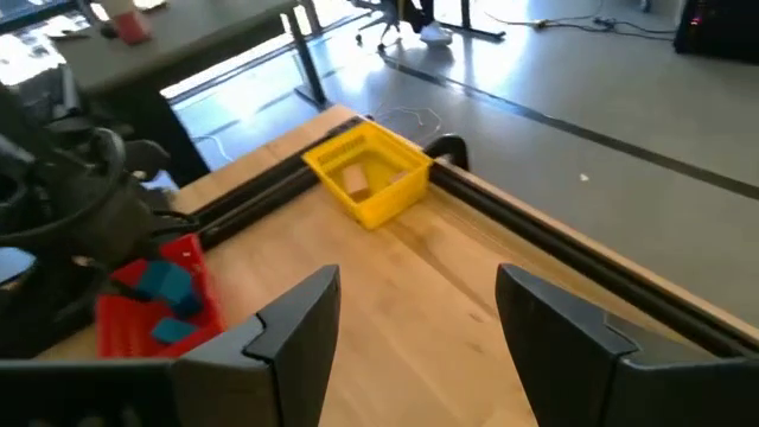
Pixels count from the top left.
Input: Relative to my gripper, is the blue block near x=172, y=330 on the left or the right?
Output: left
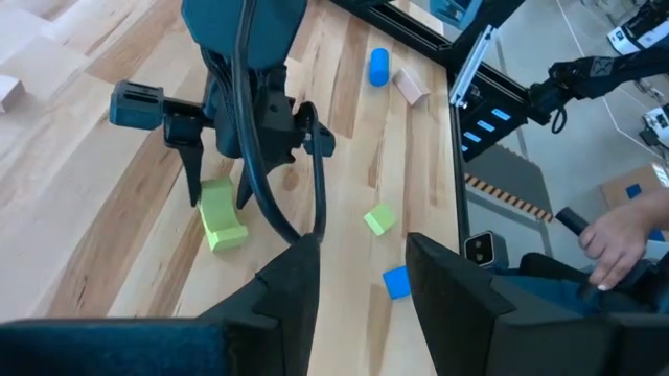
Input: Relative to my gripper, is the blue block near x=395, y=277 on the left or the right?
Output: right
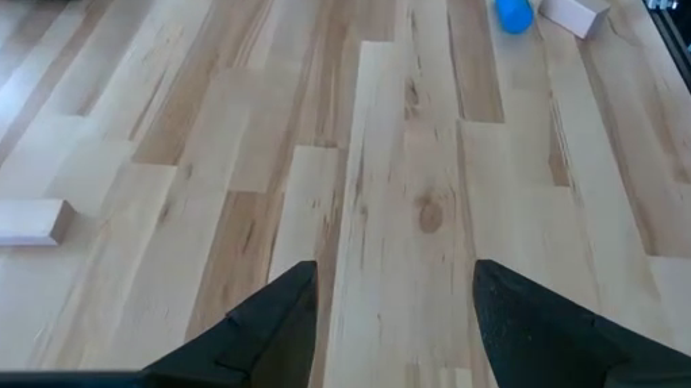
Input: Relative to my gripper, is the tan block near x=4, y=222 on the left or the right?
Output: left
